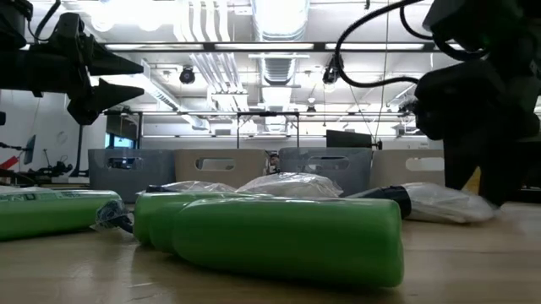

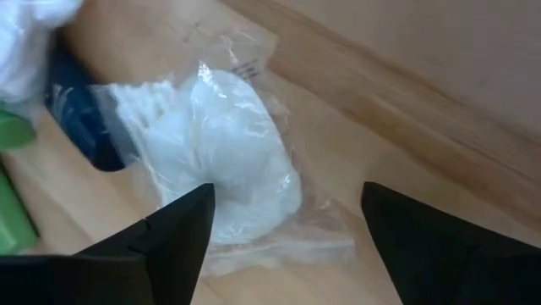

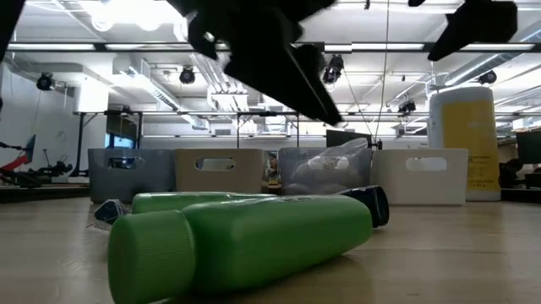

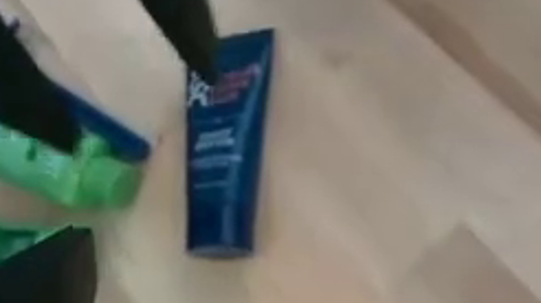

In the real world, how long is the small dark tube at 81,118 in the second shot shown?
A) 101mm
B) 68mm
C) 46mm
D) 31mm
B) 68mm
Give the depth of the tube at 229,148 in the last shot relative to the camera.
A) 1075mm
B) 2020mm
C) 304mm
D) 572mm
C) 304mm
